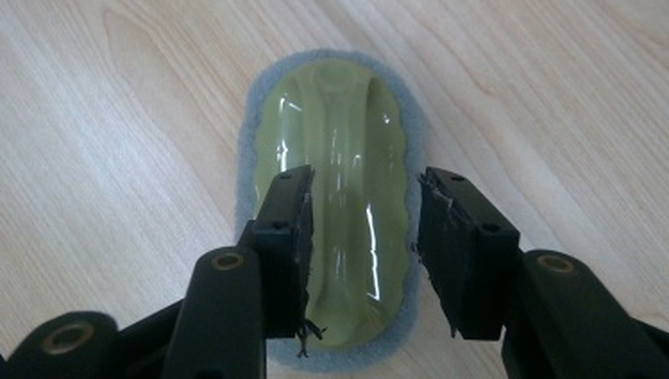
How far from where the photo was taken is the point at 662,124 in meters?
0.20

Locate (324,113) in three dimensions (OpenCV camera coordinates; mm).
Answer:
(-4, -28, 143)

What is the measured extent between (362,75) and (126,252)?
133mm

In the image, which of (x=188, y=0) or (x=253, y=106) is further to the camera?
(x=188, y=0)

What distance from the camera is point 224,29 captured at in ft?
0.62

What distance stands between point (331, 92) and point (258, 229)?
0.08m

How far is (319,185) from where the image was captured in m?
0.14

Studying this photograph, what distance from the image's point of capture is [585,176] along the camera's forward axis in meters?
0.19

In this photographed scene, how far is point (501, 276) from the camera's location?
0.08m

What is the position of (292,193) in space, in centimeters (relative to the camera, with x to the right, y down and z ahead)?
(-1.0, 0.1, 9.1)

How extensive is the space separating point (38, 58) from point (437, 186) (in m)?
0.20

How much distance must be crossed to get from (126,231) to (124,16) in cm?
10.5

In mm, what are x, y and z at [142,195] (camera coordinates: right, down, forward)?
(-90, 3, 181)

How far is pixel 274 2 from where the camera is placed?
0.19 metres

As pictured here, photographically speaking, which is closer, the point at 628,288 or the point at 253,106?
the point at 253,106

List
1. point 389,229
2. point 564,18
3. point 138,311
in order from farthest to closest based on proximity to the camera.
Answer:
point 564,18, point 138,311, point 389,229

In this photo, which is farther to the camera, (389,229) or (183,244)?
(183,244)

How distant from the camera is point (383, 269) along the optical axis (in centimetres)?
15.1

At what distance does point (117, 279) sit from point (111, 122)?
0.07m

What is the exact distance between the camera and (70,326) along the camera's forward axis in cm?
5.7

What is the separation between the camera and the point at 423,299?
18.4 cm

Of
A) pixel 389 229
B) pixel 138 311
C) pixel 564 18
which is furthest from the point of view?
pixel 564 18

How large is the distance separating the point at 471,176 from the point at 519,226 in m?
0.03
